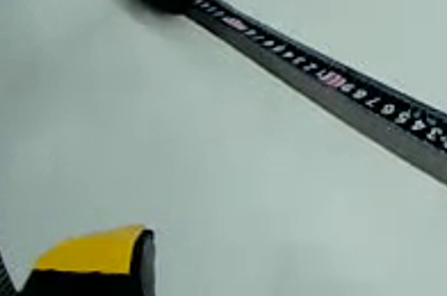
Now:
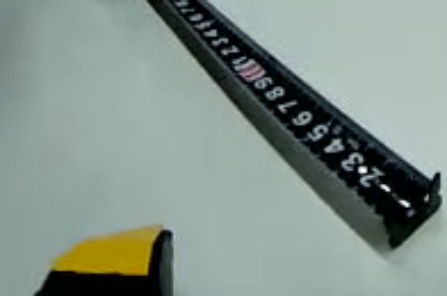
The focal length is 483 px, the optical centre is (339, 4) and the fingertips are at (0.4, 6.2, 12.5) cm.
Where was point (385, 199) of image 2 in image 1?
out of view
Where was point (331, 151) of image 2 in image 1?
[417, 129]
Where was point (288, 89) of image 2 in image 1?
[369, 90]
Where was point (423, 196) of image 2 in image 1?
out of view
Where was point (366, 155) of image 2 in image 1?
[443, 128]
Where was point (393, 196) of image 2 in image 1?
out of view
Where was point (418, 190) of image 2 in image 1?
out of view
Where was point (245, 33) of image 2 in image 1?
[318, 52]
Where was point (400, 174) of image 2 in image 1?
out of view
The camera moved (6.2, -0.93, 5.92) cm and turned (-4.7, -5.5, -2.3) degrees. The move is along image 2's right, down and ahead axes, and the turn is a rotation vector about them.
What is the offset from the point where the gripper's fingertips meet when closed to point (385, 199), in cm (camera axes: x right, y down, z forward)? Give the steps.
Match in image 1: out of view, so can't triangulate
Estimated depth ≈ 15.2 cm
Right of the camera ≈ 1.5 cm
Down from the camera ≈ 6.5 cm
From the fingertips = (right, down, depth) - fingertips = (1.5, 6.5, 15.2) - (0.4, 6.2, 12.5) = (1.1, 0.3, 2.7) cm
Between the fingers? no
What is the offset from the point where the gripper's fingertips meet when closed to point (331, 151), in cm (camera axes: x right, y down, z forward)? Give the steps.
Match in image 1: (417, 129)
Lens distortion: small
With the camera's turn undone = (417, 129) rotated by (4.7, 5.5, 2.3) degrees = (459, 93)
Disparity in x = 459 - 331 = 128 px
Pixels from centre = 459 - 339 = 120 px
Depth = (focal length × move right - pixels from centre × move ahead) / disparity = (483 × 6.2 - 120 × 5.92) / 128 = (2994.6 - 710.4) / 128 = 2284.2 / 128 = 17.8 cm
Right of the camera ≈ -0.3 cm
Down from the camera ≈ 5.6 cm
From the fingertips = (right, down, depth) - fingertips = (-0.3, 5.6, 17.8) - (0.4, 6.2, 12.5) = (-0.7, -0.6, 5.3) cm
Between the fingers? no
